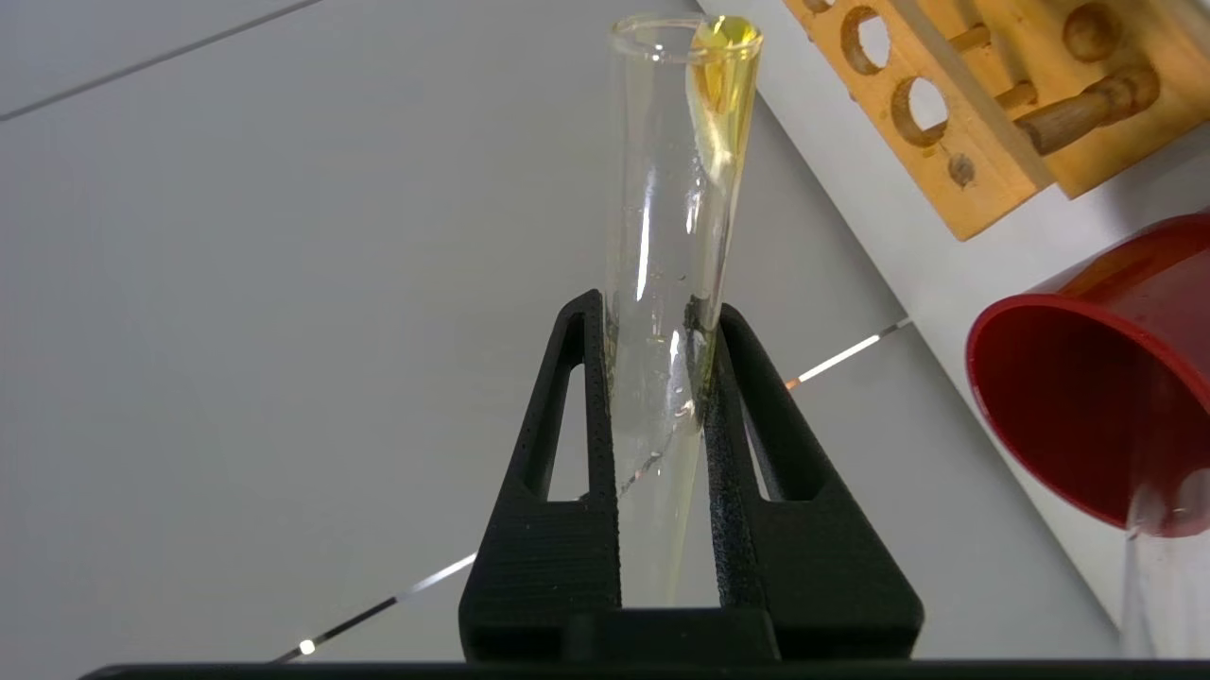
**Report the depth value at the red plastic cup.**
224 mm

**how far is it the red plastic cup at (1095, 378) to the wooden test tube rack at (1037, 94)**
109 mm

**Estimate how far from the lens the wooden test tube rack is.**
231 mm

